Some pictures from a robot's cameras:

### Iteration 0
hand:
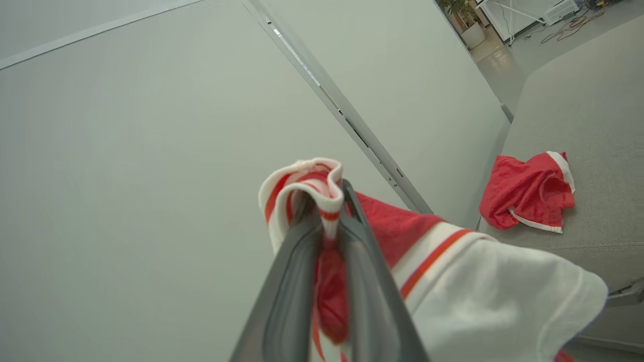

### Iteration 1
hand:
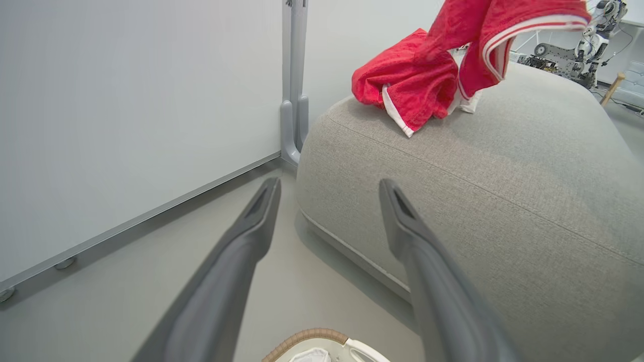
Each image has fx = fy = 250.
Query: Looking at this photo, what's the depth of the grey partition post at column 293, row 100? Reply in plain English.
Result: About 0.718 metres.
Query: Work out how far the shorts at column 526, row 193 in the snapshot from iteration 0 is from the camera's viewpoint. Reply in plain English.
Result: Estimated at 0.453 metres.
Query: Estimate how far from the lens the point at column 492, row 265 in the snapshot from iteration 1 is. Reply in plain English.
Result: I'd estimate 0.300 metres.
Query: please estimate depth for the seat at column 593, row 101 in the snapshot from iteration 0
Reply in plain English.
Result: Estimated at 0.593 metres.
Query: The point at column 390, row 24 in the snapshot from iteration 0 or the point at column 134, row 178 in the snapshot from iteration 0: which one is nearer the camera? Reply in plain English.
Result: Looks like the point at column 134, row 178 in the snapshot from iteration 0.
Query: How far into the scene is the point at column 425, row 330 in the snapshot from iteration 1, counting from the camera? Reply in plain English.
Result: 0.064 metres.
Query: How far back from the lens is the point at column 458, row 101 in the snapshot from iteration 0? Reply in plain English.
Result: About 1.120 metres.
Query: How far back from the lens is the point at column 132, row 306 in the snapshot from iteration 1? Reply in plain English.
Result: Roughly 0.437 metres.
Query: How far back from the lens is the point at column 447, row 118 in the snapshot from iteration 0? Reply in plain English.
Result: Roughly 1.042 metres.
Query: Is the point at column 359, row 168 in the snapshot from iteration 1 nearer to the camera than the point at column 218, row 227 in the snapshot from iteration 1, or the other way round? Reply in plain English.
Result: Pretty sure it's the point at column 359, row 168 in the snapshot from iteration 1.
